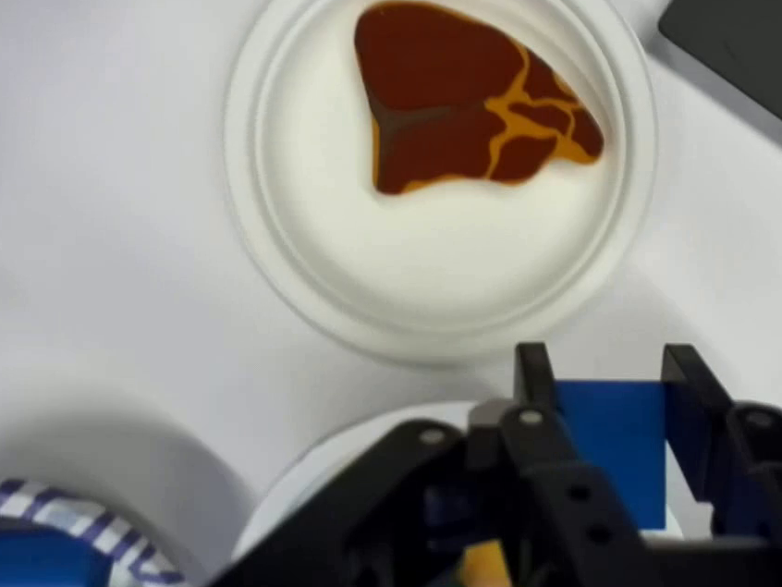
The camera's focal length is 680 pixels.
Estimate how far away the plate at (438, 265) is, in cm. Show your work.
Real span ≈ 15.8 cm
Opposite edges: (227, 171), (653, 171)
Apparent span = 653 − 227 = 426 px
Depth = focal length × real span / apparent span = 680 × 15.8 / 426 = 25.2 cm
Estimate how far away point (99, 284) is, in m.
0.259
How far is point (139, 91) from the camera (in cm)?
24.4
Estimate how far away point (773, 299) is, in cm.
27.2
